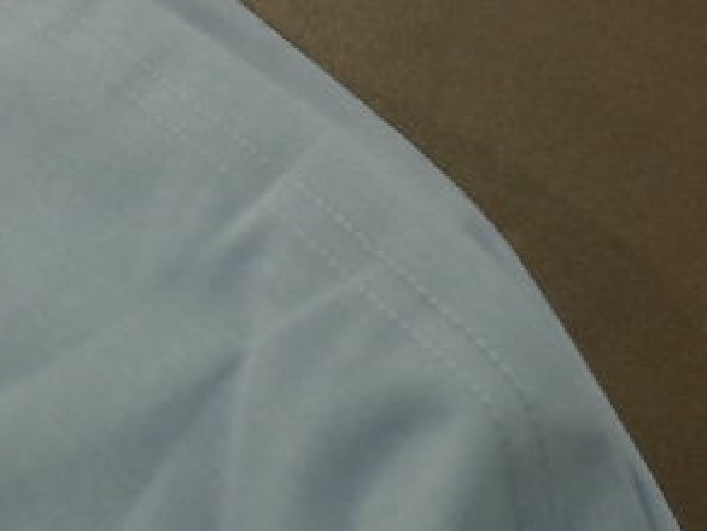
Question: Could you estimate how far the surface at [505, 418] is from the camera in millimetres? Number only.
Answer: 178

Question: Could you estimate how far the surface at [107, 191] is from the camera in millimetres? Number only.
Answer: 216

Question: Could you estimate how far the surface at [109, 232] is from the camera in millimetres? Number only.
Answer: 213

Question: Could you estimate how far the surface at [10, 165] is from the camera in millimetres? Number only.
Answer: 224

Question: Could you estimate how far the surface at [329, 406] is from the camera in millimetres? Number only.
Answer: 189

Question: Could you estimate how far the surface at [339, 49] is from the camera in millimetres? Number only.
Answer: 217

